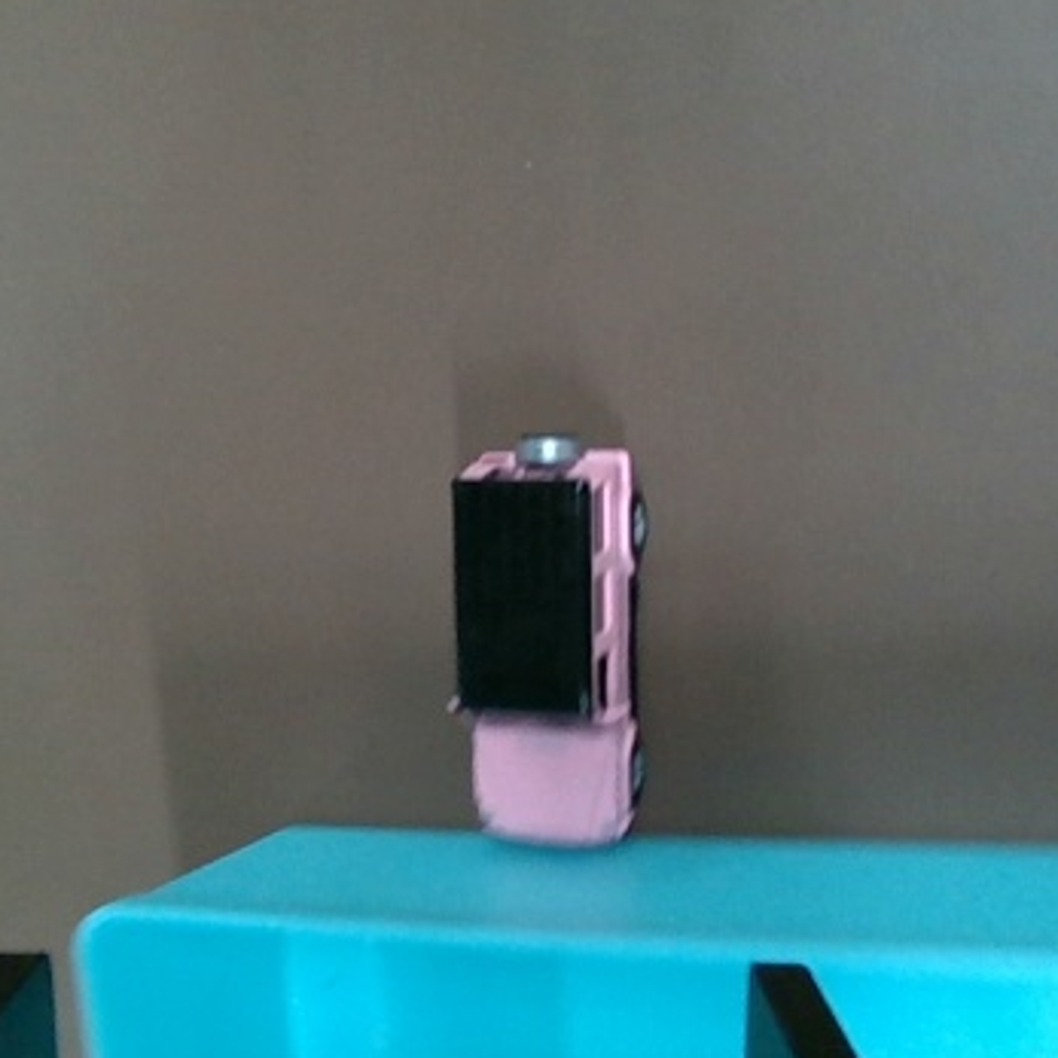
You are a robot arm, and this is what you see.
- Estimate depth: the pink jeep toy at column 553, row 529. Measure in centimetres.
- 34.2 centimetres.
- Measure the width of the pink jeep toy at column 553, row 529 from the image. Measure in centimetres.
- 5.2 centimetres.
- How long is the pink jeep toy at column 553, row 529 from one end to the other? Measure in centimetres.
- 12.8 centimetres.
